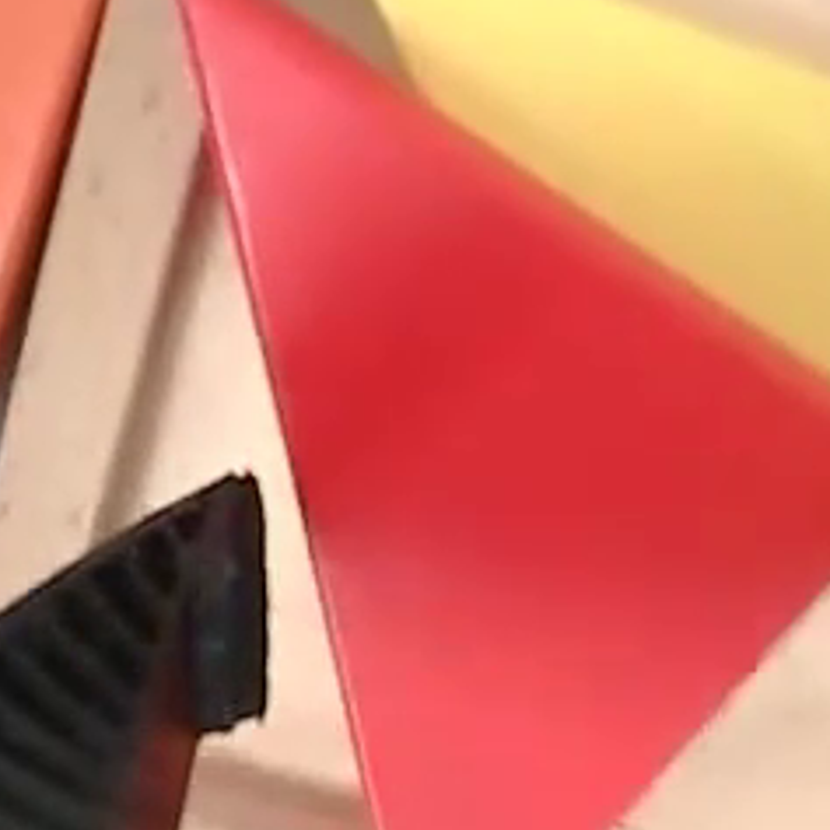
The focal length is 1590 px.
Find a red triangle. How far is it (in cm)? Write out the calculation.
Location: (579, 492)
Opposite edges: (297, 493), (812, 372)
Apparent size = √((812 - 297)² + (493 - 372)²) = 529 px
Physical size ≈ 3.9 cm
Distance = focal length · physical size / apparent size = 1590 · 3.9 / 529 = 11.7 cm
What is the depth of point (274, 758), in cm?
15.9
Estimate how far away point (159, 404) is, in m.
0.143
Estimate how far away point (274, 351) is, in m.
0.120
